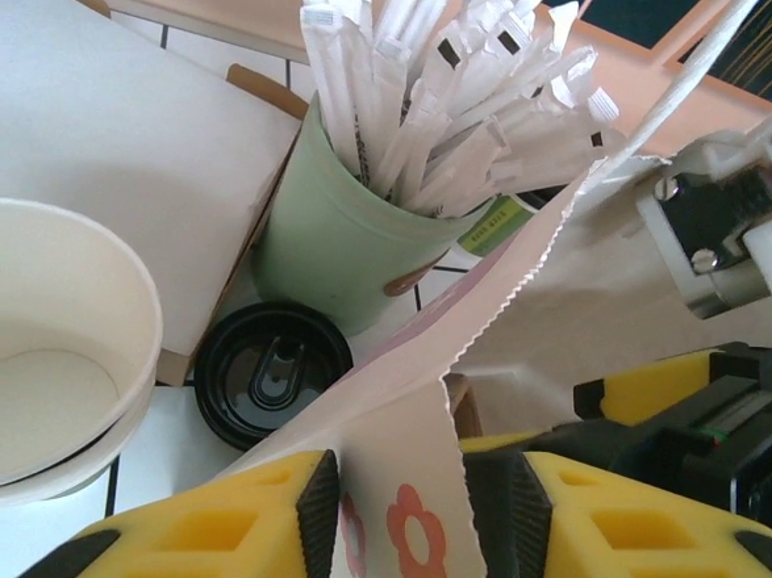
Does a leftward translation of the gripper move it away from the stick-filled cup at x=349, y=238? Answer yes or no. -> No
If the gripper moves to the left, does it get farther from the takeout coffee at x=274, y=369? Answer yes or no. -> No
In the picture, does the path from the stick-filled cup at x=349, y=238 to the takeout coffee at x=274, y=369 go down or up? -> Down
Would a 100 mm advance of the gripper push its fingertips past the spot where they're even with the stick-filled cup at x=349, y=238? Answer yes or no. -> No
